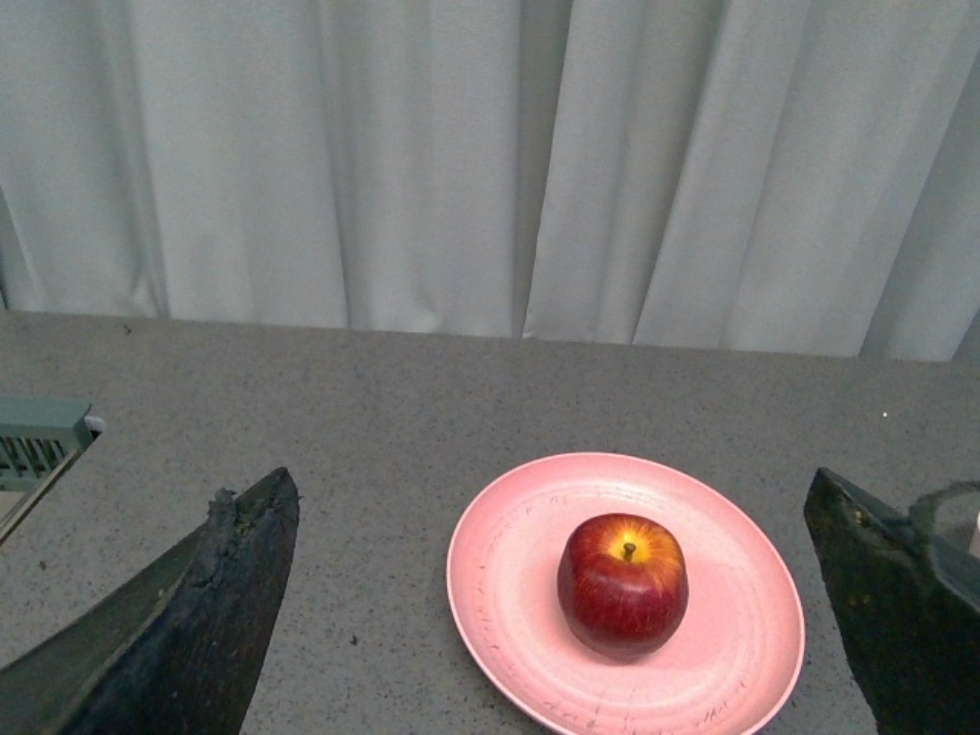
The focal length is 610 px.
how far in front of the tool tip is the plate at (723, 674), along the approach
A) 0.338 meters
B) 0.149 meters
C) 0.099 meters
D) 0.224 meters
B

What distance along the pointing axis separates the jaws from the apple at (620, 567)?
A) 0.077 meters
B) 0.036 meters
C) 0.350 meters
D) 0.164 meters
D

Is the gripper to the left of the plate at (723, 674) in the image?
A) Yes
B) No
A

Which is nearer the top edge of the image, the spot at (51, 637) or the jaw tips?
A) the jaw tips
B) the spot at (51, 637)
A

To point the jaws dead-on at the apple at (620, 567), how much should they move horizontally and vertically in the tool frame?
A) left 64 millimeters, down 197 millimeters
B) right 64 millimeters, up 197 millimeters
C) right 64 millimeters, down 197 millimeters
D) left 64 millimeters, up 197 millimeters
C

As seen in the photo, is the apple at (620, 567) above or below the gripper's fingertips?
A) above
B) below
B

